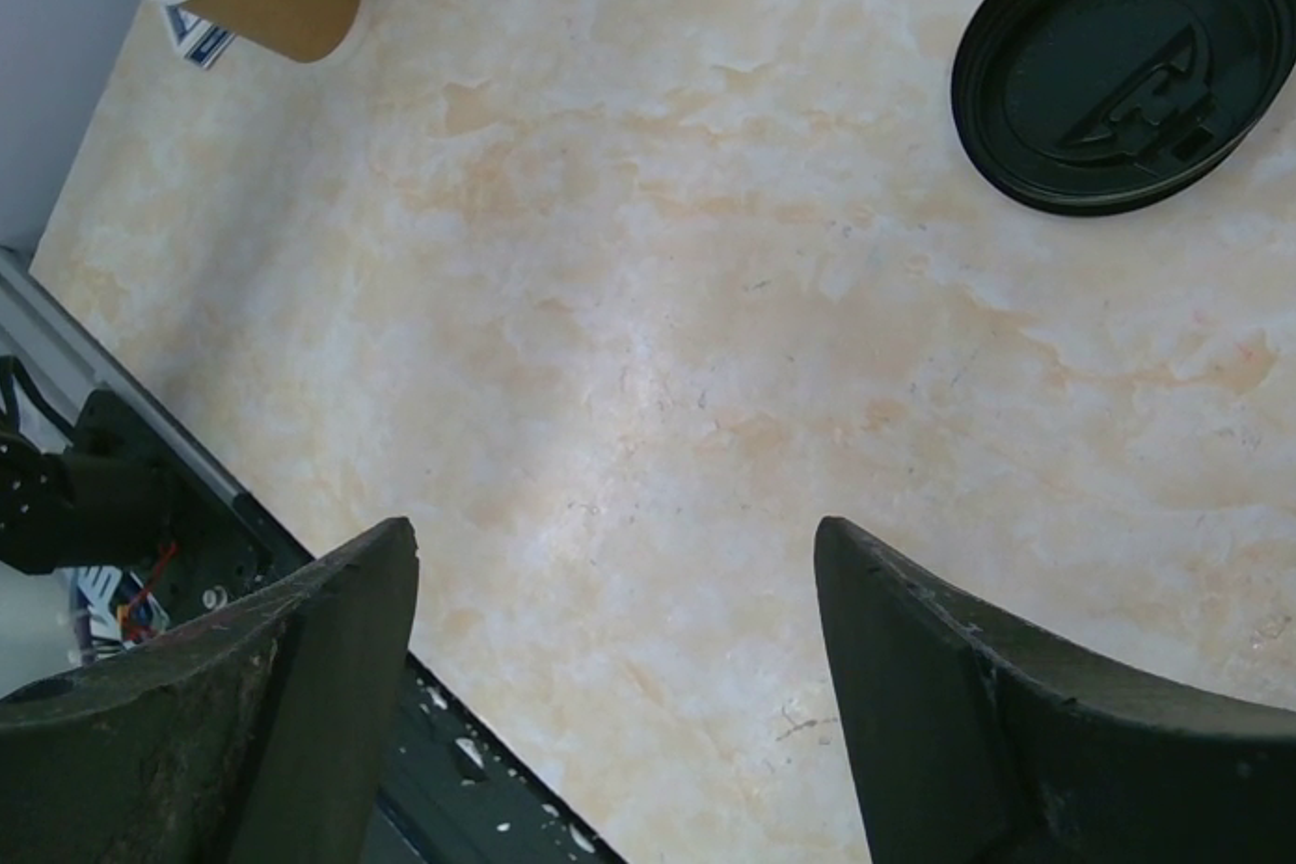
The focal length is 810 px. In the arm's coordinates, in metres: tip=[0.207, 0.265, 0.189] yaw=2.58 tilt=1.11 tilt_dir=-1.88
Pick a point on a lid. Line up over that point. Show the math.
Lid: pixel (1121, 64)
Where the gripper would land: (834, 552)
Gap right in the picture ≈ 0.107 m
Gap up in the picture ≈ 0.153 m
Picture right, in the arm's axes = (cos(yaw), sin(yaw)) = (cos(2.58), sin(2.58)) = (-0.846, 0.533)
Picture up, in the arm's axes = (-sin(yaw), cos(yaw)) = (-0.533, -0.846)
Move = gap right · picture right + gap up · picture up = 0.107 · (-0.846, 0.533) + 0.153 · (-0.533, -0.846) = (-0.172, -0.072) m
Goal = tip + move = (0.207, 0.265) + (-0.172, -0.072) = (0.035, 0.193) m
Length of the move = √((-0.172)² + (-0.072)²) = 0.186 m
Lined up before the move (within 0.02 m)? 0.186 ≥ 0.02, so no
